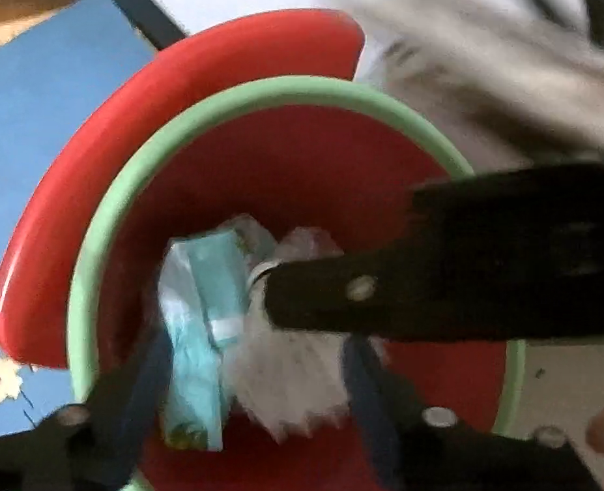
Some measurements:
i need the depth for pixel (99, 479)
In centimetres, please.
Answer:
6.2 cm
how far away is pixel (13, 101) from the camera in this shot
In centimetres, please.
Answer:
52.0 cm
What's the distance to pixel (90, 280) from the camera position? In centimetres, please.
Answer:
13.4 cm
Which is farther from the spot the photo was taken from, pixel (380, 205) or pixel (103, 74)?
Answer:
Pixel (103, 74)
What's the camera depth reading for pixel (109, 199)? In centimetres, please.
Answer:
14.1 cm
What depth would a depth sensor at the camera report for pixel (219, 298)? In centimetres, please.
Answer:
18.8 cm
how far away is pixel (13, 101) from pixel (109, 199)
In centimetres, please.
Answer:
60.5 cm
